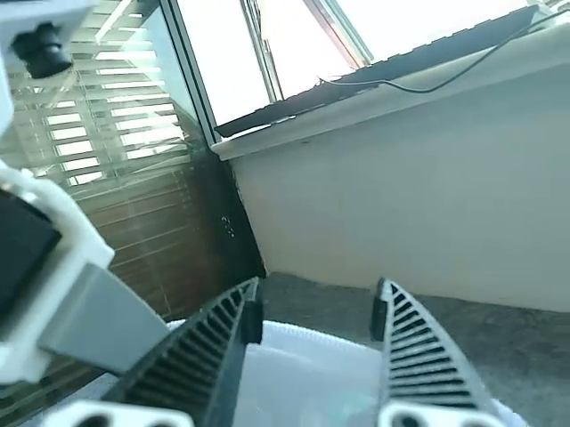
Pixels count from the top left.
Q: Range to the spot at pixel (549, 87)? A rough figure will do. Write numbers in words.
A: thirty-three centimetres
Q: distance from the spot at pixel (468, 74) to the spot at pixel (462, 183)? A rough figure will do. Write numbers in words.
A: twelve centimetres
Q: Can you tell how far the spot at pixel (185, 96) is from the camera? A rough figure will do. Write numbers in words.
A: sixty-three centimetres
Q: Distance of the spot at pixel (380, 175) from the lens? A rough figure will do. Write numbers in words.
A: forty-eight centimetres
